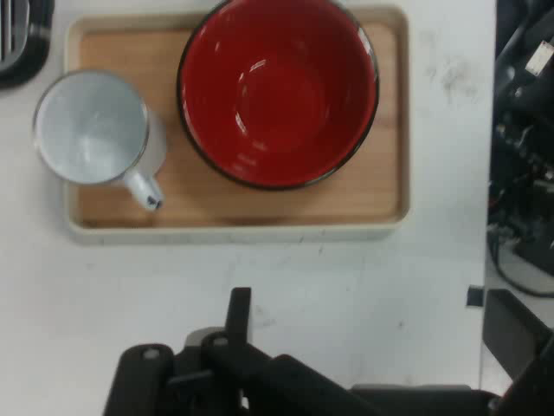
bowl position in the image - (277, 91)
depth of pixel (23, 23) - 45.8 cm.
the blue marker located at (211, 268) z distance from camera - No blue marker in view.
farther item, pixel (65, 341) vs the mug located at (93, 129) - Pixel (65, 341).
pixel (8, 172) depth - 48.0 cm.
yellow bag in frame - Nope.
